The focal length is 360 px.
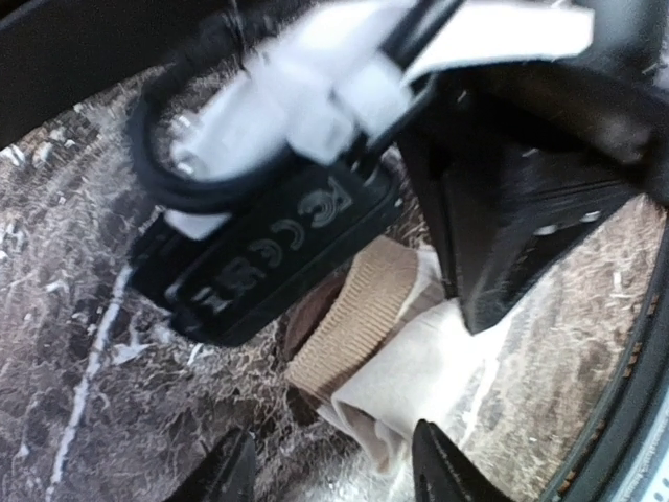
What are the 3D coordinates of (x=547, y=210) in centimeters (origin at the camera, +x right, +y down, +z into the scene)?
(4.6, -0.9, 6.4)

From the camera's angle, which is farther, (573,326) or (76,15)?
(573,326)

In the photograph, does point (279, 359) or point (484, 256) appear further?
point (279, 359)

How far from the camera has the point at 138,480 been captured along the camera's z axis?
4.99 inches

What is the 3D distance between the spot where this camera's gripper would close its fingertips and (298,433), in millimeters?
53

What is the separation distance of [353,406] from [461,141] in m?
0.093

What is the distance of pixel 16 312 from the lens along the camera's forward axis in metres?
0.140

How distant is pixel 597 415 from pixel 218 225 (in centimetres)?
20.5

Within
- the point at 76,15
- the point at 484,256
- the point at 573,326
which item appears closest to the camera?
the point at 484,256

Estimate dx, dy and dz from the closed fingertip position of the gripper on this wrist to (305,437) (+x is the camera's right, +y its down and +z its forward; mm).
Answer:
(-10, 25, 46)

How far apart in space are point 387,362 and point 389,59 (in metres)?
0.105

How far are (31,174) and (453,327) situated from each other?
0.231 meters

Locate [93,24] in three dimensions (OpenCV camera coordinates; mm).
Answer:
(-114, -112, 125)

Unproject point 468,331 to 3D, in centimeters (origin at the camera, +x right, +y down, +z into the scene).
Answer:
(5.1, 2.8, 12.0)

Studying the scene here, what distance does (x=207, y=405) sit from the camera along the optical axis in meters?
0.137

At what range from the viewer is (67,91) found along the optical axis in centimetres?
15.4

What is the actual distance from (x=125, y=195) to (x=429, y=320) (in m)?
0.148

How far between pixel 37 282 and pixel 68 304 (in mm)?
26

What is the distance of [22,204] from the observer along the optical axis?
15.3 cm

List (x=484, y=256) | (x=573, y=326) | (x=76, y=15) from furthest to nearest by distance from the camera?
(x=573, y=326) → (x=76, y=15) → (x=484, y=256)

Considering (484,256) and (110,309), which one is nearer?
(484,256)

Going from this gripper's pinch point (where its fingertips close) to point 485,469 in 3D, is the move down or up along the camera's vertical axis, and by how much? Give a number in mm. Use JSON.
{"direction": "down", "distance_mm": 48}

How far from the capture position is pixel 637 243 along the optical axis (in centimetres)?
16.3

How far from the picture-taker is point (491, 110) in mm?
59

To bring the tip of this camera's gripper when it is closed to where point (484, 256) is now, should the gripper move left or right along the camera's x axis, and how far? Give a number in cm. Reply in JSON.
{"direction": "right", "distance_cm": 3.5}

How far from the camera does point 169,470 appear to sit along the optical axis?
0.424 feet

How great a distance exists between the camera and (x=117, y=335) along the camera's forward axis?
0.142 m
